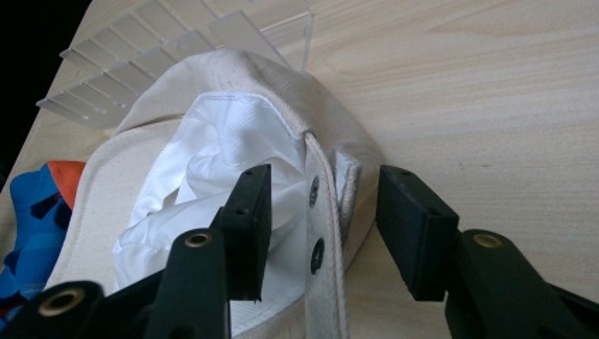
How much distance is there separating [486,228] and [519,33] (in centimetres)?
10.1

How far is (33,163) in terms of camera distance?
1.538 ft

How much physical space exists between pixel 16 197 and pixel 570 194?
0.50 m

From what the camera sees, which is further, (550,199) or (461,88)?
(461,88)

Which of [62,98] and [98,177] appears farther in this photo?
[62,98]

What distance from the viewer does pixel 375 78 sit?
19.1 centimetres

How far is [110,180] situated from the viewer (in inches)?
9.86

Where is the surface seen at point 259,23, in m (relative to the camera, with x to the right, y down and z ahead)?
(-0.036, -0.132, 0.276)

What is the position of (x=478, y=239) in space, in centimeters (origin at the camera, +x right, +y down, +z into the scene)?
(4.0, 1.6, 6.8)

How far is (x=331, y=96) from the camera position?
19.8 centimetres

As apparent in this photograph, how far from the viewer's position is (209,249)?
0.214 ft

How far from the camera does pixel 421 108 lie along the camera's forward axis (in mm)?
168

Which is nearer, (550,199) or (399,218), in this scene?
(399,218)

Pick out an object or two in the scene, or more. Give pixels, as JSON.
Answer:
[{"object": "white cap", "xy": [214, 175]}]

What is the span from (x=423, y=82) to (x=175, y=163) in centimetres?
17.4

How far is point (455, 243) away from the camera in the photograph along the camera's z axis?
0.07 m

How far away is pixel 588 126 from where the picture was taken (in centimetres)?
12.7

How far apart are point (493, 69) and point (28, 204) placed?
461 millimetres
